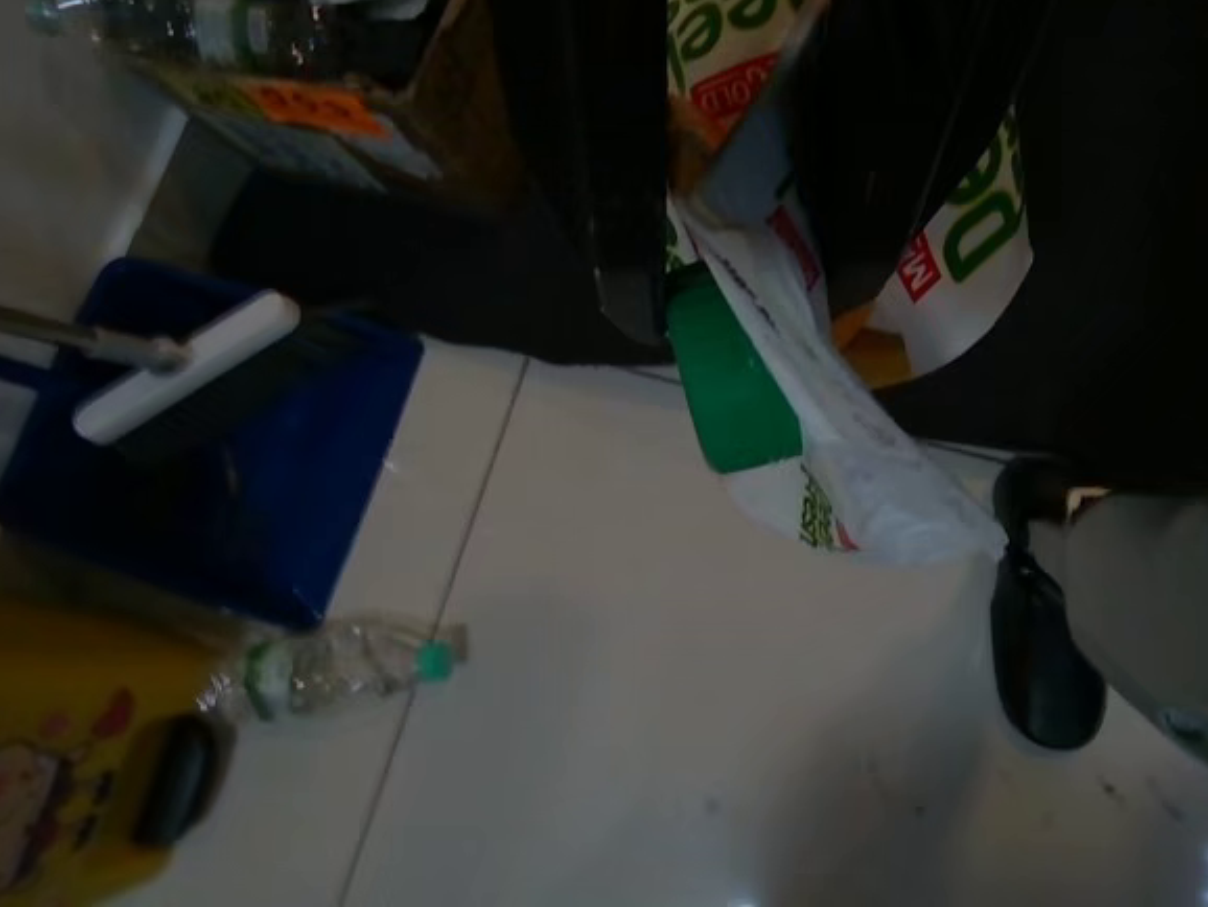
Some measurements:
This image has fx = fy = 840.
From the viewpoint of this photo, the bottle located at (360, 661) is 64.1cm away.
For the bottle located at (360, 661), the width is 6.5cm.
